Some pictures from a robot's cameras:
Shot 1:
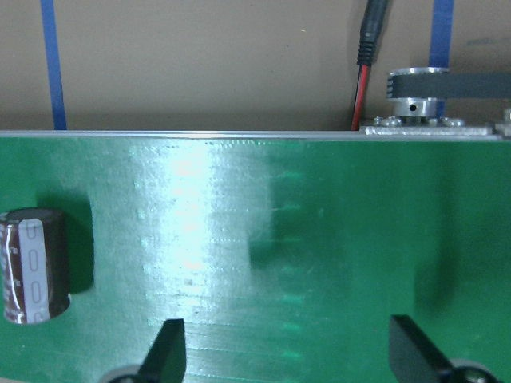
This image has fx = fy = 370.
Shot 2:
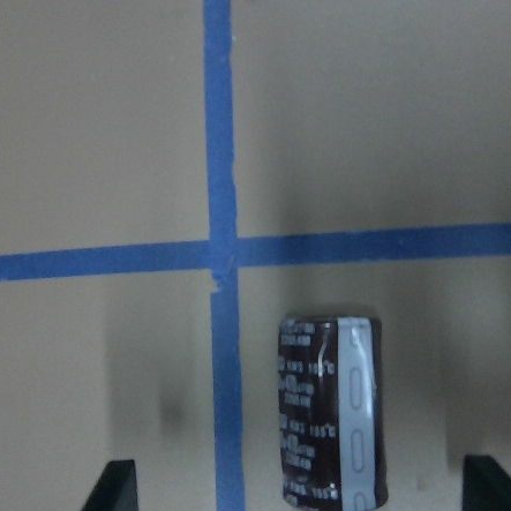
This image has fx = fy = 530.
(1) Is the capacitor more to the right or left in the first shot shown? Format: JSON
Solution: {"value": "left"}
